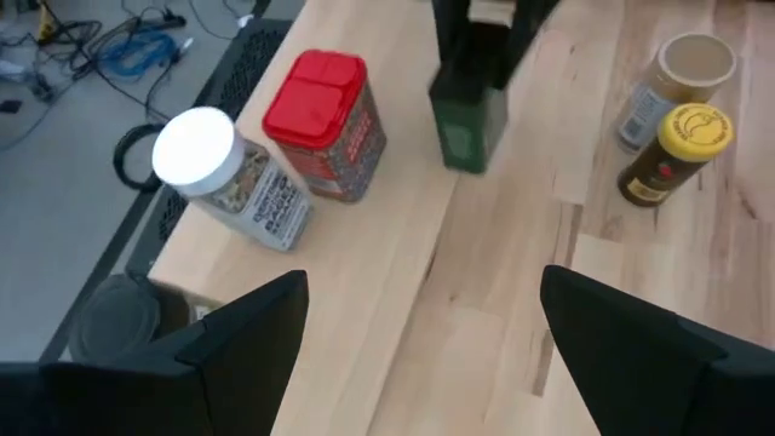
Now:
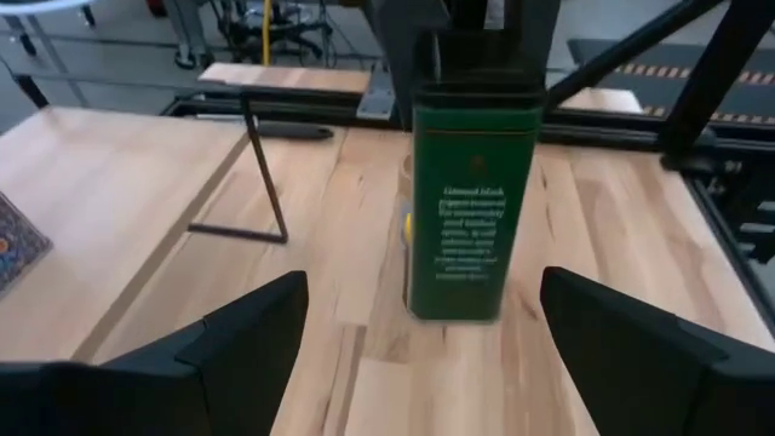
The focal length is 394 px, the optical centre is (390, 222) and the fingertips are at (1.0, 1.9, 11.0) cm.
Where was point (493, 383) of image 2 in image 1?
[699, 268]
